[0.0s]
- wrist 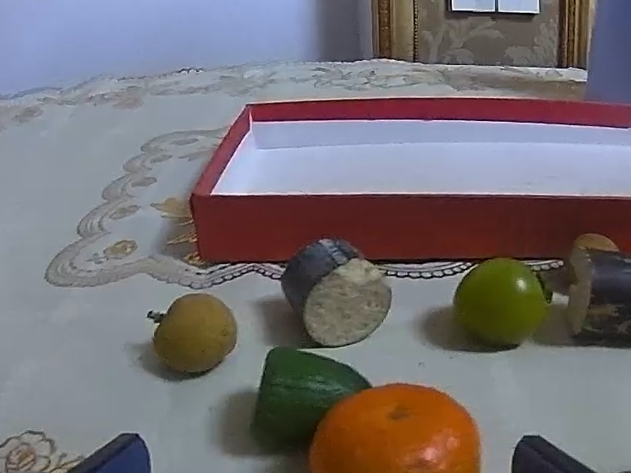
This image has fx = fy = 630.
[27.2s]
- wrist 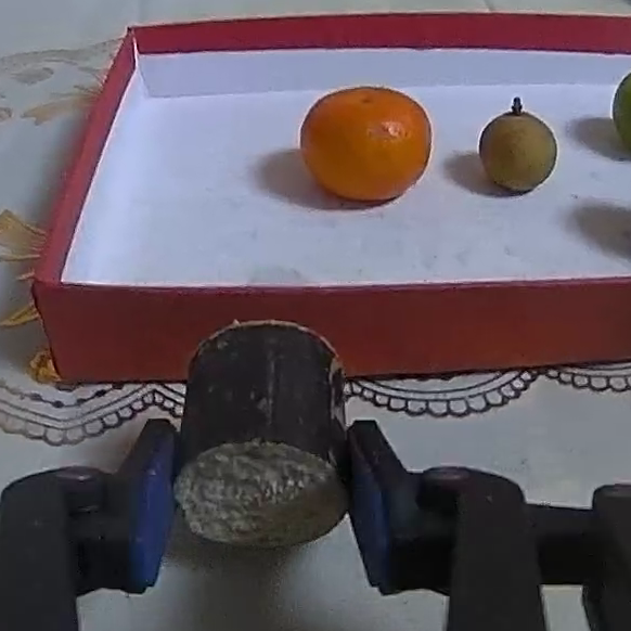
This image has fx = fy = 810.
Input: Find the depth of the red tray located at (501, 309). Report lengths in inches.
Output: 7.7
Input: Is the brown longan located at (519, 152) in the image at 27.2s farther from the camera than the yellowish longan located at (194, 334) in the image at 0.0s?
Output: Yes.
